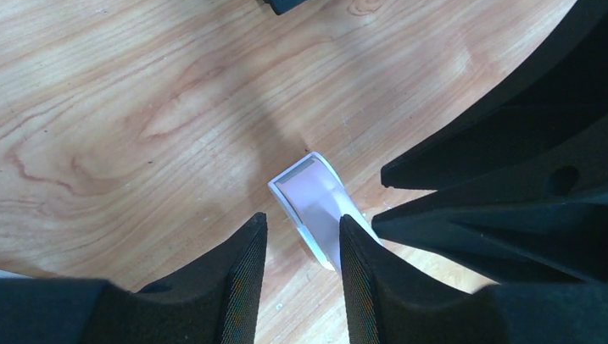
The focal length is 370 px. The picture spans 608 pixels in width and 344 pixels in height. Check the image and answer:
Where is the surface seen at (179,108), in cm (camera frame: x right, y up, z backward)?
(-5.4, 2.8, -15.8)

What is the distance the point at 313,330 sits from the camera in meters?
0.198

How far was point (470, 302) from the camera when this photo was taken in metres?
0.037

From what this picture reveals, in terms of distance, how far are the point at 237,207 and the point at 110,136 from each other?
0.202 feet

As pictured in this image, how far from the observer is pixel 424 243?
149 mm

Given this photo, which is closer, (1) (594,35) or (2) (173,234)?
(1) (594,35)

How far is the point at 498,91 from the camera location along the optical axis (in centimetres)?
13.2

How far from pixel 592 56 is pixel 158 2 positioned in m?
0.156

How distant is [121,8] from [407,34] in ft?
0.509

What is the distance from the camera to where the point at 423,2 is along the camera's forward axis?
22.4 cm

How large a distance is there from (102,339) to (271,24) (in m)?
0.167

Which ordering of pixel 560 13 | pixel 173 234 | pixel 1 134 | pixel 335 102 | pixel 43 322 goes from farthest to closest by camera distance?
pixel 560 13
pixel 335 102
pixel 173 234
pixel 1 134
pixel 43 322

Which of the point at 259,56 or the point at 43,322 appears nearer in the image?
the point at 43,322

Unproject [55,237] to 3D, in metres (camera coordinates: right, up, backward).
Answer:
(-0.095, -0.025, -0.138)

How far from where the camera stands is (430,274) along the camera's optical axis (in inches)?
9.51

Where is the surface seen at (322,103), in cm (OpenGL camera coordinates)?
(1.0, 3.6, -19.3)

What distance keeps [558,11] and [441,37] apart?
0.477 feet

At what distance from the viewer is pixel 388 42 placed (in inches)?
8.37

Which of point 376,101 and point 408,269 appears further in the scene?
point 376,101

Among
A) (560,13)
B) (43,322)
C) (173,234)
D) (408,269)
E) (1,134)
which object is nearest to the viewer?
(43,322)

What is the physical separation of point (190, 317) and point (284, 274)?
14.0 centimetres

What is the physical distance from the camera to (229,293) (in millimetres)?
75

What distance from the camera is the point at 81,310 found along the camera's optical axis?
3.3 centimetres
